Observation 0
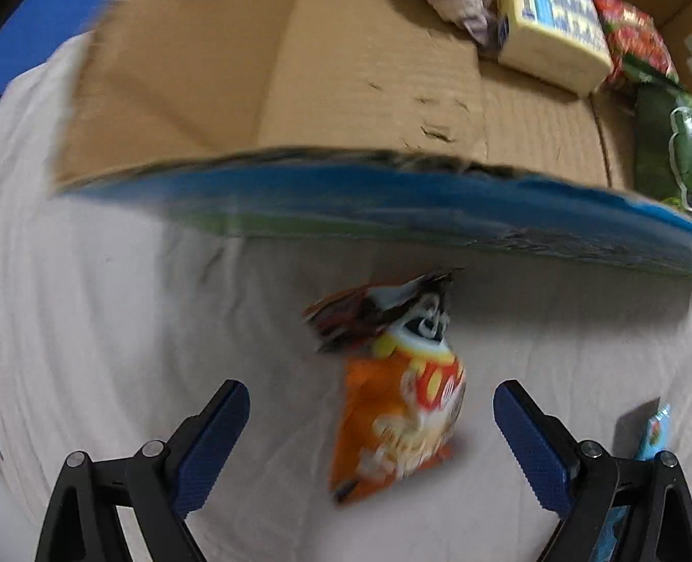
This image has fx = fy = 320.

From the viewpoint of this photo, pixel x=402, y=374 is 4.2 in away.
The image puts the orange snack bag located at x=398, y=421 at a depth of 4.1 in.
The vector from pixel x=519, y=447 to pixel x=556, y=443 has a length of 0.8 in.
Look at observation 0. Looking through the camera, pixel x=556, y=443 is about 2.4 in away.
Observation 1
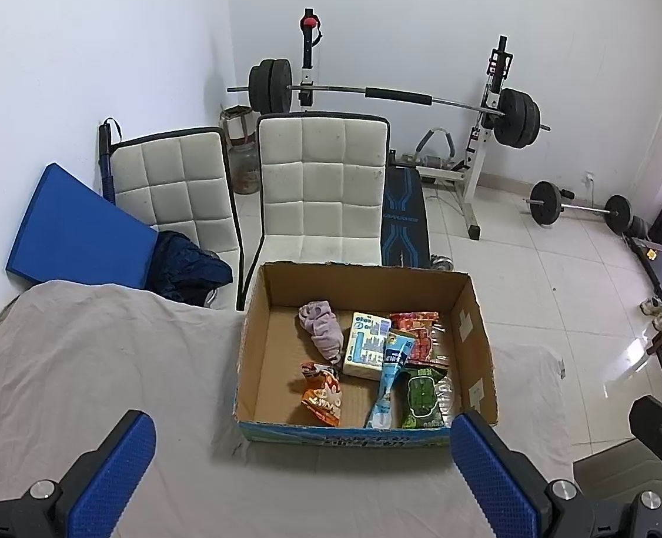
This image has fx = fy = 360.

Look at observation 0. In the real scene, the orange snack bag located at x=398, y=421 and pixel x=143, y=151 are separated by 5.0 in, point to point.
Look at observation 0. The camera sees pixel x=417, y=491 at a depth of 5.0 in.
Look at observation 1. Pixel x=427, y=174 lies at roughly 85.2 in from the camera.
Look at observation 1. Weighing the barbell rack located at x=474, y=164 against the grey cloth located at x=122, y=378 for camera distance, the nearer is the grey cloth.
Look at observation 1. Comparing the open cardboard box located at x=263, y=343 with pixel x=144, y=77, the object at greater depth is pixel x=144, y=77.
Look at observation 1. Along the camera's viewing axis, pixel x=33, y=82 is 21.5 in out.
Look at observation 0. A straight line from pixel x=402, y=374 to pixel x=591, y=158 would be 5.8 in long.
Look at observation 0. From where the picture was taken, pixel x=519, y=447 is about 3.1 in away.
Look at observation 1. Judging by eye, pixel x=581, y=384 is 51.4 in from the camera.
